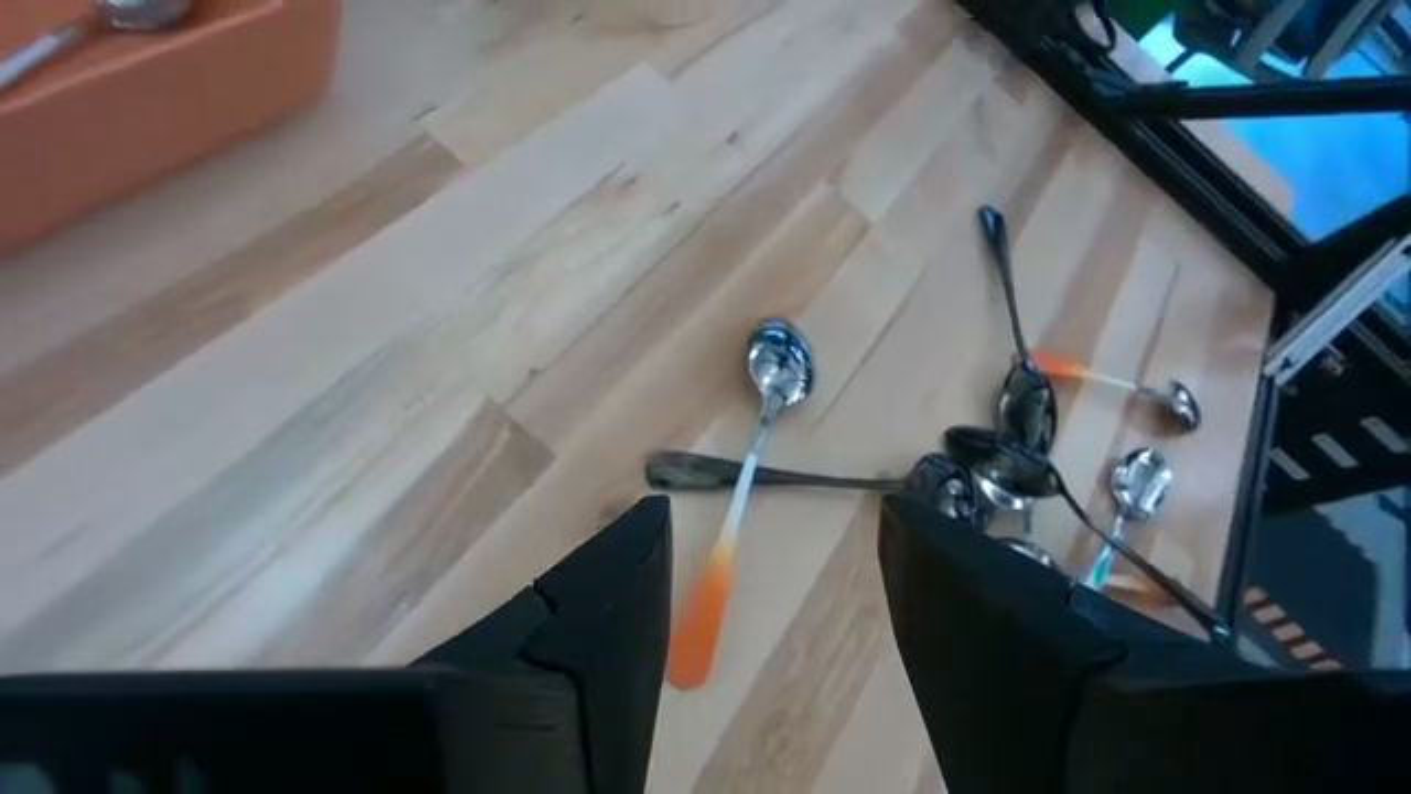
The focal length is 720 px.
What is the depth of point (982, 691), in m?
0.07
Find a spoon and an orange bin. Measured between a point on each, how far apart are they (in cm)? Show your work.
Spoon: at (781, 356), depth ≈ 38.1 cm
Orange bin: at (144, 98), depth ≈ 24.7 cm
Difference across the image ≈ 24.9 cm
Depth difference = 38.1 - 24.7 = 13.4 cm
Straight-line distance = √(difference across the image² + depth difference²) = √(24.9² + 13.4²) = 28.3 cm
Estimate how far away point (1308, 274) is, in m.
0.61
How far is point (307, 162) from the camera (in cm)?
32.7
